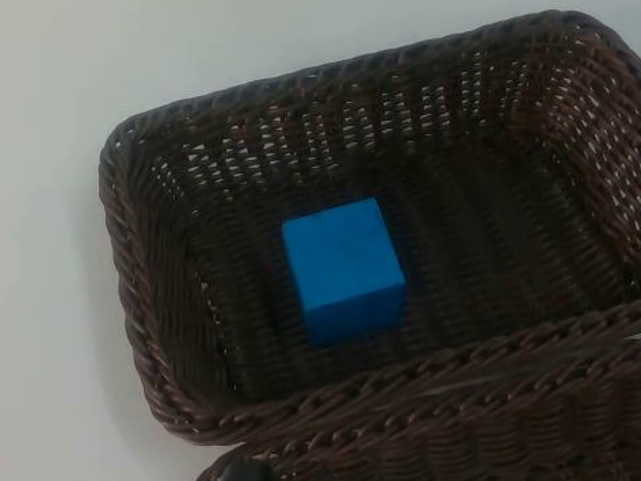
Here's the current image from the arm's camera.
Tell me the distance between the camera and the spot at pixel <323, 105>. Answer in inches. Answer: 18.1
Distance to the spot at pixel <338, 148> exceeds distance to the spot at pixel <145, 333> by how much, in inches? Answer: 4.2
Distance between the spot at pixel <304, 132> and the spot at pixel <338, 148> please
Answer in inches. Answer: 1.0
